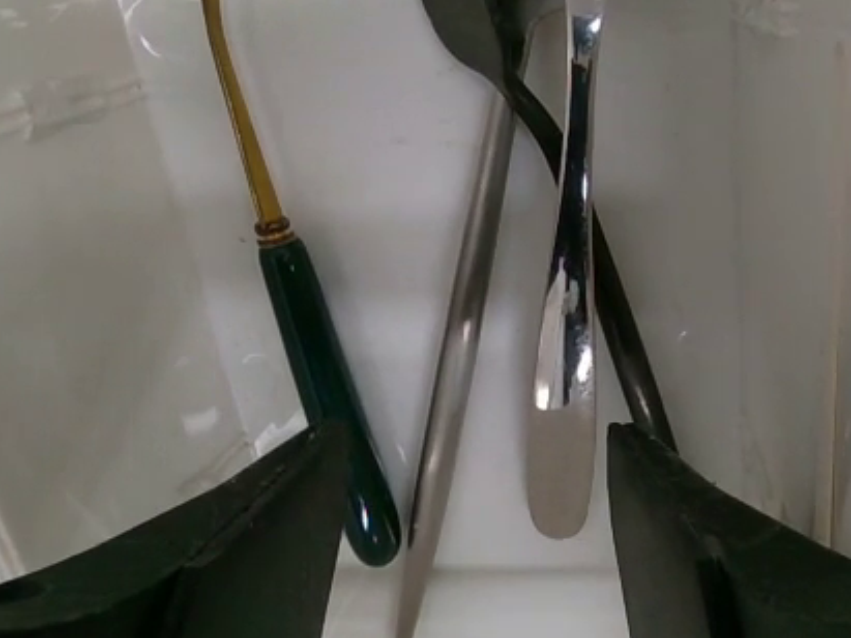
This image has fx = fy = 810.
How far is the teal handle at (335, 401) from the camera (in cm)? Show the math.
Real size ≈ 1.2 cm
Endpoints: (304, 412), (357, 394)
Size in the image = √((357 - 304)² + (412 - 394)²) = 56 px
Depth = focal length × real size / size in the image = 810 × 1.2 / 56 = 17.4 cm
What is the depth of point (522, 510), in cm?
19.9
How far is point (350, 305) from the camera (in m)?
0.183
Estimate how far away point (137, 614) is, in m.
0.068
